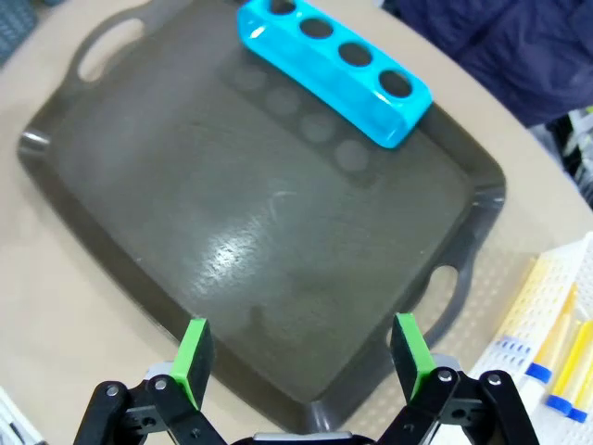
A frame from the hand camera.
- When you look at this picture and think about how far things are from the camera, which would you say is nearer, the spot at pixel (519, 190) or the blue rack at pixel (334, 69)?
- the blue rack at pixel (334, 69)
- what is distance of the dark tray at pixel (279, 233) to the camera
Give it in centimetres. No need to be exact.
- 27 cm
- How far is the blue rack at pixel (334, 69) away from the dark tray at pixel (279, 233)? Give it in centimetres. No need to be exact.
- 13 cm
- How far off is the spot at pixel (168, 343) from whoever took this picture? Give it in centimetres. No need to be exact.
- 26 cm
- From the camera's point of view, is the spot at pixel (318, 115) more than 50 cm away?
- no
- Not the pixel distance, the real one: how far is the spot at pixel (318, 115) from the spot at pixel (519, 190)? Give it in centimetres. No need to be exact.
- 22 cm
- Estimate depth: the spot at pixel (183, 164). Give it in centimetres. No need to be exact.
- 27 cm
